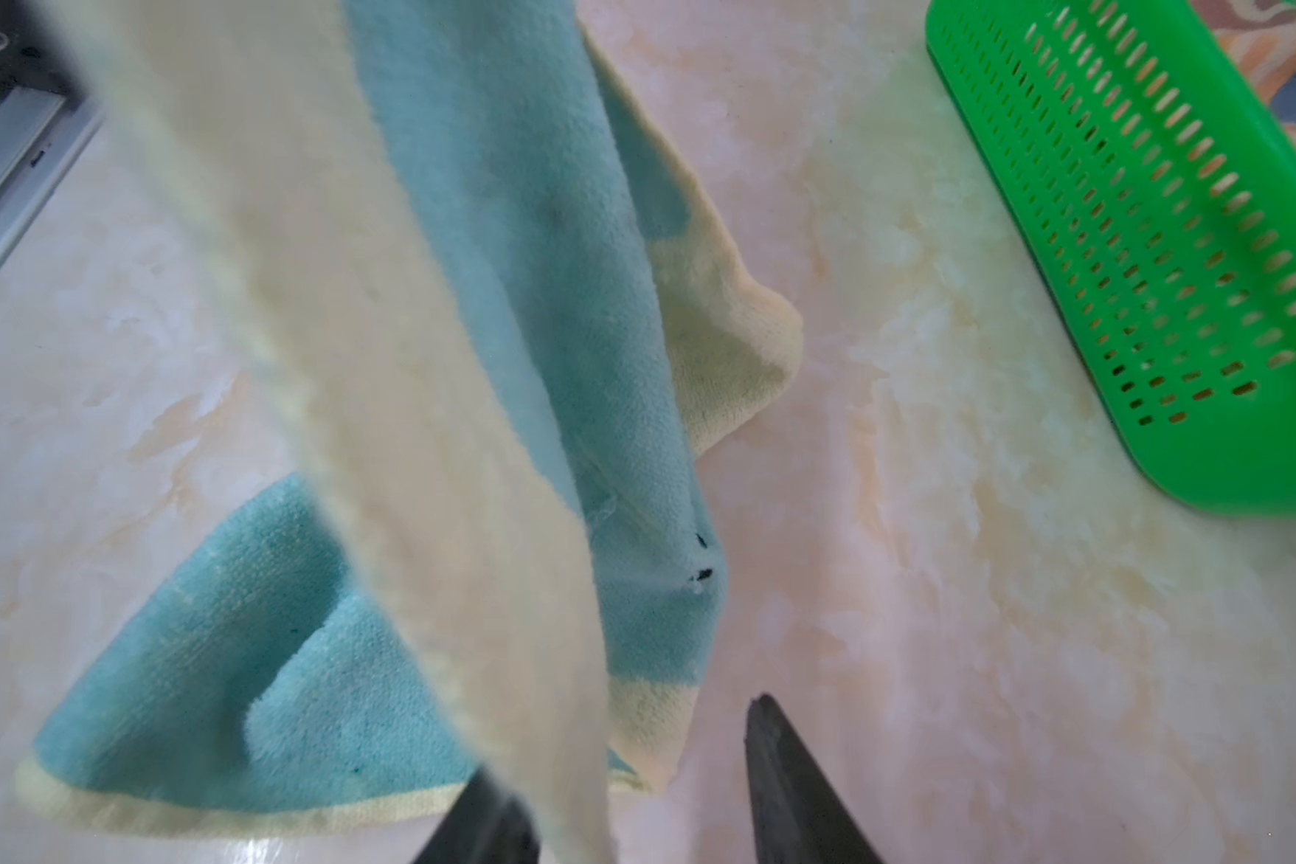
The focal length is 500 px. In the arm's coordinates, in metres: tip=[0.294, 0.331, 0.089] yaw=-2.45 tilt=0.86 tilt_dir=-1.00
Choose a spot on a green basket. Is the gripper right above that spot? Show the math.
Green basket: at (1191, 241)
Going straight down, the gripper lands at: (608, 699)
Gap right in the image: about 0.193 m
Gap up in the image: about 0.135 m
Image right, in the arm's axes = (cos(yaw), sin(yaw)) = (cos(-2.45), sin(-2.45)) = (-0.770, -0.638)
Image up, in the arm's axes = (-sin(yaw), cos(yaw)) = (0.638, -0.770)
Move = gap right * image right + gap up * image up = 0.193 * (-0.770, -0.638) + 0.135 * (0.638, -0.770) = (-0.062, -0.227) m
New position = tip + move = (0.294, 0.331) + (-0.062, -0.227) = (0.232, 0.104) m
Distance to move = sqrt((-0.062)^2 + (-0.227)^2) = 0.235 m
Lined up (within 0.02 m)? 0.235 >= 0.02, so no
